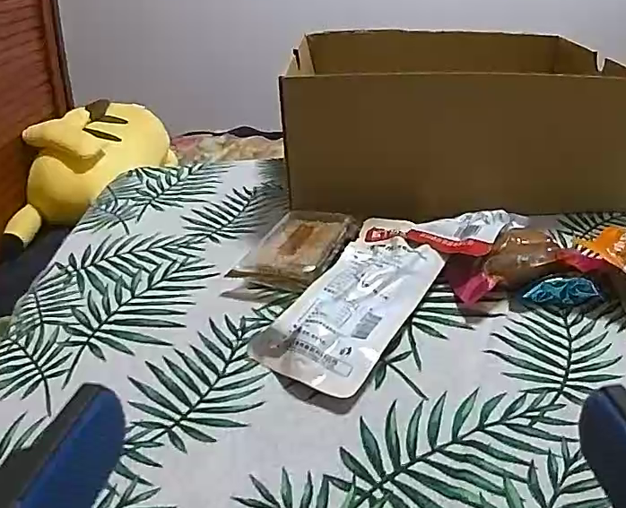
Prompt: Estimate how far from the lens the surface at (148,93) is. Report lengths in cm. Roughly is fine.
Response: 218 centimetres, roughly.

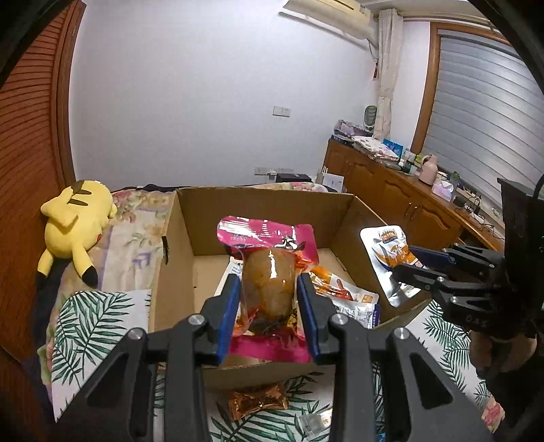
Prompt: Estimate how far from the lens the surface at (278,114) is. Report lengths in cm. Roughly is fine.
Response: 174 centimetres, roughly.

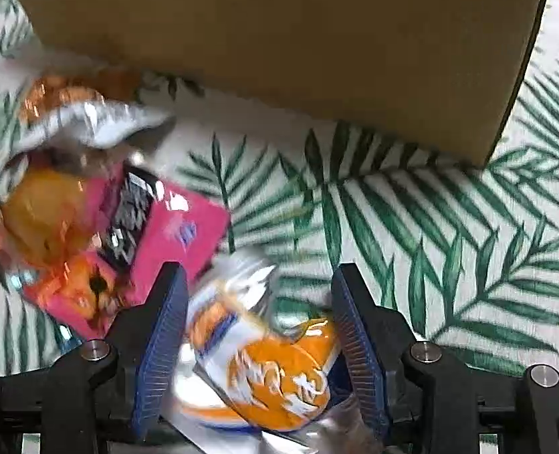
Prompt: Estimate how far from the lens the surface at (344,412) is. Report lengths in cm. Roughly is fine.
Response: 12 centimetres, roughly.

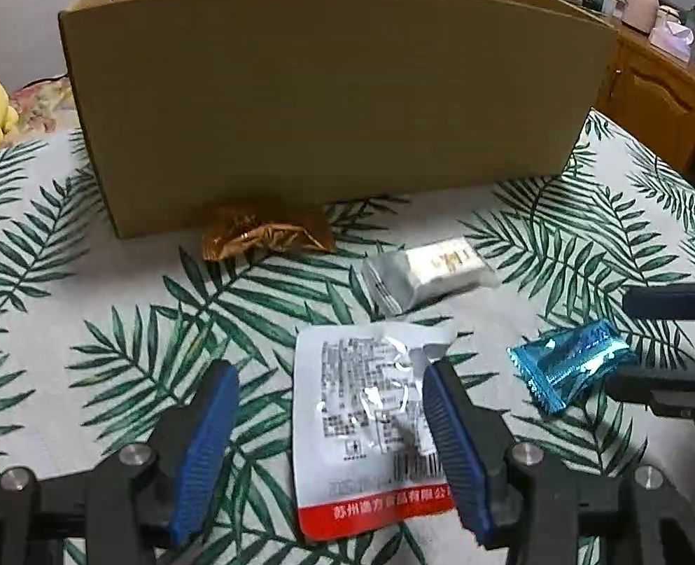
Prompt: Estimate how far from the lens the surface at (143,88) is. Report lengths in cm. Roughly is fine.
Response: 15 centimetres, roughly.

